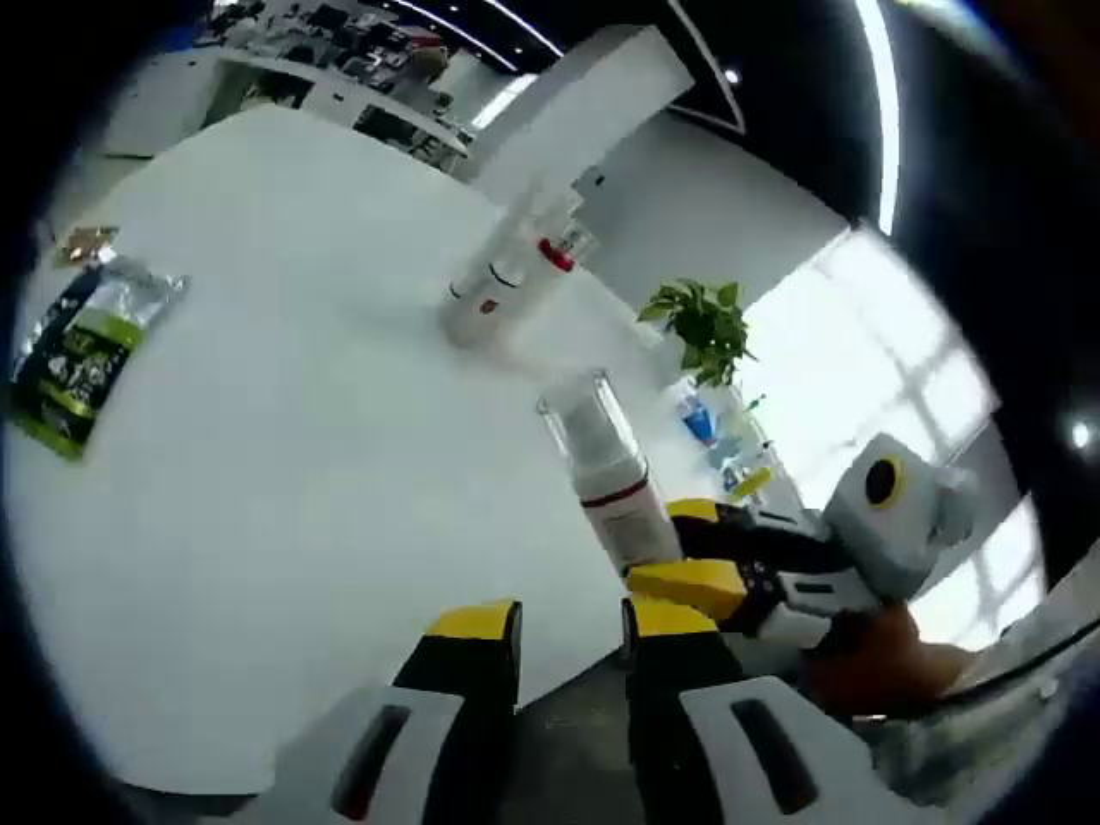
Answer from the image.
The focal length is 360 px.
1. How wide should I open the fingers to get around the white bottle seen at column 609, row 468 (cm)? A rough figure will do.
3 cm
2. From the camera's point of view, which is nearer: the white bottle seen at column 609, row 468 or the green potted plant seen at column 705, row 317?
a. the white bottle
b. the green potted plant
a
